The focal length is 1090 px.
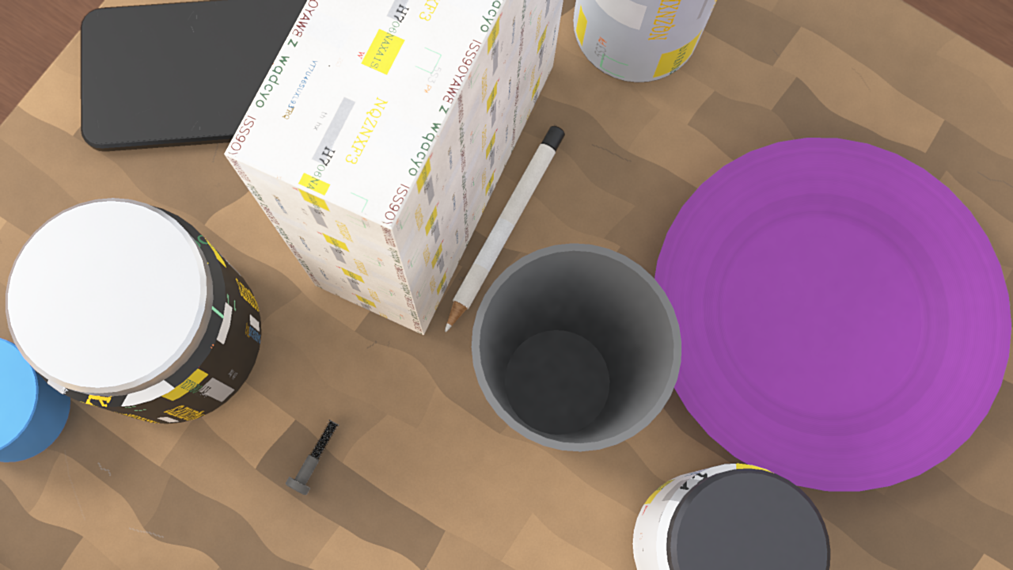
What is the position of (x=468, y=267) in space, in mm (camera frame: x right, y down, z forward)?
(-19, -9, 543)

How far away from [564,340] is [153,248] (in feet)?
0.651

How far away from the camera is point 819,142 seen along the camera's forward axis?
21.31 inches

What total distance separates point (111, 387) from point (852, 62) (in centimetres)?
39.7

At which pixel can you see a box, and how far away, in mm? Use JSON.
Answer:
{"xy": [392, 138], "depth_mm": 349}

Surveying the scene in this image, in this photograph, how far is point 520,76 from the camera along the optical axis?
46.9cm

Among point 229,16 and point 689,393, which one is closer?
point 689,393

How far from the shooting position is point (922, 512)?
522mm

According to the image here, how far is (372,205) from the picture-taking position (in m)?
0.344

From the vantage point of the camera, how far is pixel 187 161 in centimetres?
55.1

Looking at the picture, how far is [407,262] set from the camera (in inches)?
15.70

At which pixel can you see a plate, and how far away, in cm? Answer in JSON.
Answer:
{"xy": [835, 313], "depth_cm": 53.8}

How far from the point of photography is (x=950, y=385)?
1.716 feet

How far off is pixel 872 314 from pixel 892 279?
2.1 centimetres

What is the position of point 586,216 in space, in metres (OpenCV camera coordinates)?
(0.040, -0.034, 0.550)

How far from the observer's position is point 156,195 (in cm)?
54.7

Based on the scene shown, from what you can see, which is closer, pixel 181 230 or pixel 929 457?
pixel 181 230

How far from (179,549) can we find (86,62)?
0.247 meters

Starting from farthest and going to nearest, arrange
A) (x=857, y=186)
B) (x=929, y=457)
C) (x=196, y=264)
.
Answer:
(x=857, y=186)
(x=929, y=457)
(x=196, y=264)
